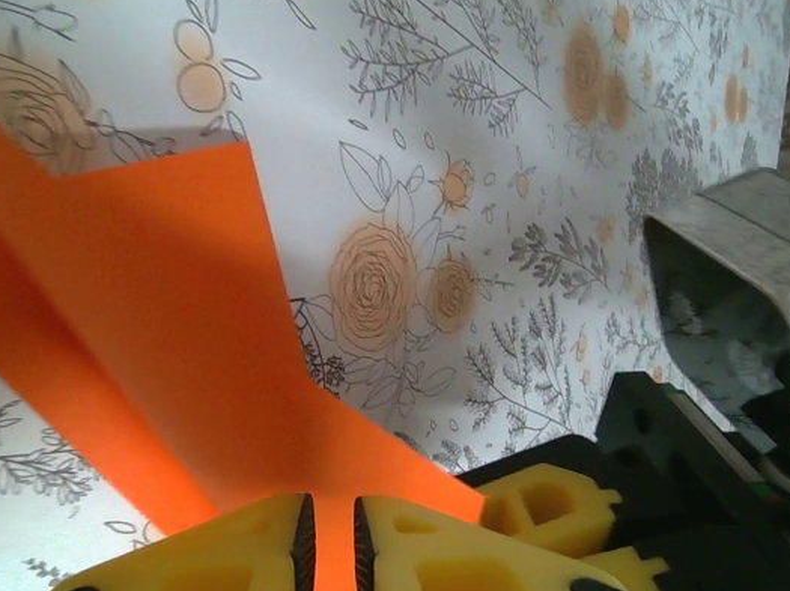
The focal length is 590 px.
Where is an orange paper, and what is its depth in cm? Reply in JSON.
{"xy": [94, 316], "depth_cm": 11.1}
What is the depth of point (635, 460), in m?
0.139
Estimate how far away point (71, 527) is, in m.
0.120
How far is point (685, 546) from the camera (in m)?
0.113
